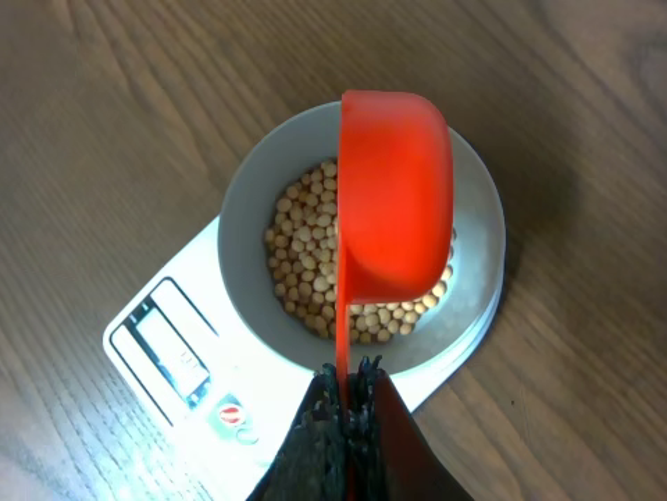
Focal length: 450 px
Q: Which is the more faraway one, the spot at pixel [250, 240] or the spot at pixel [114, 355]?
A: the spot at pixel [114, 355]
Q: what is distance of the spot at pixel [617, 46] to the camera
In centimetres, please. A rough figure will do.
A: 27 cm
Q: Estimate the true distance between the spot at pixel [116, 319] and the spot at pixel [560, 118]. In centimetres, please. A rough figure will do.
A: 29 cm
